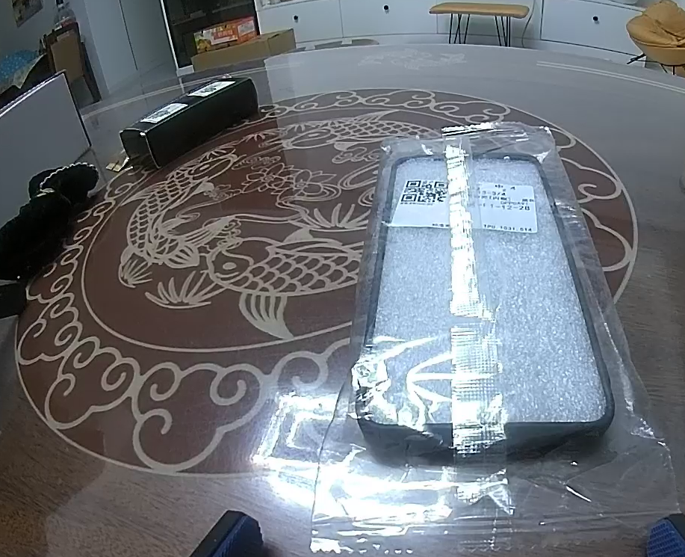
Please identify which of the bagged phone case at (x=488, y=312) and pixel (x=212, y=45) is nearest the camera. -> The bagged phone case at (x=488, y=312)
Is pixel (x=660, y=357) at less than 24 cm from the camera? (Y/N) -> Y
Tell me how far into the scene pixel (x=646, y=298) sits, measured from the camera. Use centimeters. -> About 15.0 cm
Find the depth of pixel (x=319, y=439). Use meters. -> About 0.133 m
